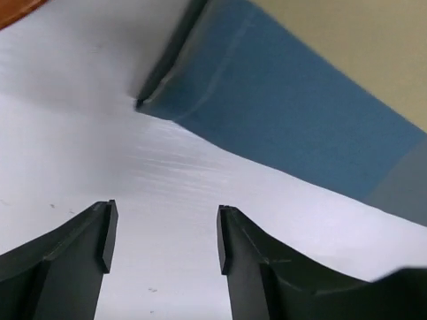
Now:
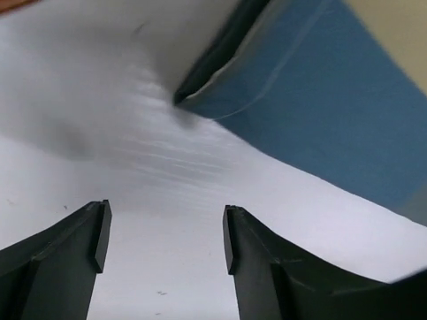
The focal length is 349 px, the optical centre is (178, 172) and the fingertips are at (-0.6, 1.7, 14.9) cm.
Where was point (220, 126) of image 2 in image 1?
[180, 127]
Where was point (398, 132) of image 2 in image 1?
[348, 126]
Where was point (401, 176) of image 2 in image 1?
[363, 169]
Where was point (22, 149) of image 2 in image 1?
[14, 152]
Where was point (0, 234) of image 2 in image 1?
out of view
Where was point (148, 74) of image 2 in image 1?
[115, 81]
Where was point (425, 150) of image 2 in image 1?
[379, 143]
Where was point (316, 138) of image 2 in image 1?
[269, 134]
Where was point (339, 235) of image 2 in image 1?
[318, 229]
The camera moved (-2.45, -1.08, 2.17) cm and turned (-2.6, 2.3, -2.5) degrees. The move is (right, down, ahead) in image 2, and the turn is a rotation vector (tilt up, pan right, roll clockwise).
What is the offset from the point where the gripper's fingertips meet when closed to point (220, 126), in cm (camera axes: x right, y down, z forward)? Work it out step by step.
Match in image 1: (180, 127)
Lens distortion: small
Without the rotation = (180, 127) rotated by (2.6, -2.3, 2.5) degrees = (168, 111)
Parallax in x = 168 - 220 = -52 px
Pixels from centre = 168 - 178 = -10 px
Depth = (focal length * move right - pixels from centre * move ahead) / parallax = (349 * (-2.45) - (-10) * 2.17) / (-52) = (-855.05 - (-21.7)) / (-52) = -833.35 / (-52) = 16.0 cm
Right of the camera = (x - centre x) * depth / focal length = (220 - 178) * 16.0 / 349 = 1.9 cm
Down from the camera = (y - centre y) * depth / focal length = (126 - 172) * 16.0 / 349 = -2.1 cm
Offset = (right, down, depth) - fingertips = (1.9, -2.1, 16.0) - (-0.6, 1.7, 14.9) = (2.5, -3.8, 1.1) cm
Between the fingers? no
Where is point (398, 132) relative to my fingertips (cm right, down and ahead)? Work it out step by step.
Match in image 1: (348, 126)
Lens distortion: small
Without the rotation = (348, 126) rotated by (2.6, -2.3, 2.5) degrees = (334, 118)
Parallax in x = 334 - 398 = -64 px
Pixels from centre = 334 - 178 = 156 px
Depth = (focal length * move right - pixels from centre * move ahead) / parallax = (349 * (-2.45) - 156 * 2.17) / (-64) = (-855.05 - 338.52) / (-64) = -1193.57 / (-64) = 18.6 cm
Right of the camera: about 11.9 cm
Down from the camera: about -2.2 cm
Offset = (right, down, depth) - fingertips = (11.9, -2.2, 18.6) - (-0.6, 1.7, 14.9) = (12.5, -3.9, 3.7) cm
Between the fingers? no
